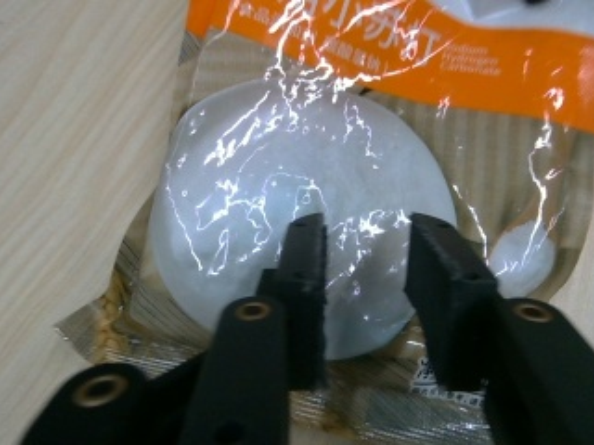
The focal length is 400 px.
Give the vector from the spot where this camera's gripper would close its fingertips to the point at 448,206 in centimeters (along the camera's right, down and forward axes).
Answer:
(2.7, -1.2, 0.7)

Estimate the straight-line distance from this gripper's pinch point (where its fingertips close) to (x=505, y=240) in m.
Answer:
0.047

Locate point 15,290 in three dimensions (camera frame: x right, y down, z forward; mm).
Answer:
(-93, 23, 141)

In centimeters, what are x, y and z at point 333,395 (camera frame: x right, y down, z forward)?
(0.9, 4.0, 9.3)

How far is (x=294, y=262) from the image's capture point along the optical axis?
0.079m

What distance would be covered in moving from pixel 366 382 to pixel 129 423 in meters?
0.055

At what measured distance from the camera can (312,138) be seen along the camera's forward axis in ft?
0.406

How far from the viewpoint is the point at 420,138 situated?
13.6 centimetres

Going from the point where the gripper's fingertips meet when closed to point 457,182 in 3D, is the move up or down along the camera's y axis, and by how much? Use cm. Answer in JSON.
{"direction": "up", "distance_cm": 2.1}

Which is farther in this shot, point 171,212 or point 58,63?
point 58,63

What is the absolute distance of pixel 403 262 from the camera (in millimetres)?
98

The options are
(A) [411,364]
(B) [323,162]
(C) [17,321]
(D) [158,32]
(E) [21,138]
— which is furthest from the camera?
(D) [158,32]

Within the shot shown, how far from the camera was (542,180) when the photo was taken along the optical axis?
4.98 inches

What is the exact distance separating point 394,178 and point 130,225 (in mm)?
86

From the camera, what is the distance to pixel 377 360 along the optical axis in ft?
0.304

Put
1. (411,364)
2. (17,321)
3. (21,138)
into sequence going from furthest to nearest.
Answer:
1. (21,138)
2. (17,321)
3. (411,364)

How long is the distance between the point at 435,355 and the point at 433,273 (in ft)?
0.052

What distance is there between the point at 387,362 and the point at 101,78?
0.163 metres

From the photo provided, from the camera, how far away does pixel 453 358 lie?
0.238 ft

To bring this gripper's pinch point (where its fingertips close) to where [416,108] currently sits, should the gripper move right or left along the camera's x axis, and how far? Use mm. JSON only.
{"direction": "right", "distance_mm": 23}

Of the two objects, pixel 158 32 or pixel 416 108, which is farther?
pixel 158 32

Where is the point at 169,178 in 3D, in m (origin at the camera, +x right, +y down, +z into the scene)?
(-0.036, -0.013, 0.120)

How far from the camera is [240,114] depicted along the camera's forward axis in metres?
0.116

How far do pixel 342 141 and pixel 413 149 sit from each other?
0.024m

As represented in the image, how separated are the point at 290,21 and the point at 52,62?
0.358 ft

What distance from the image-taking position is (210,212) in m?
0.106

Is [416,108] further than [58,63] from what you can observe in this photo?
No
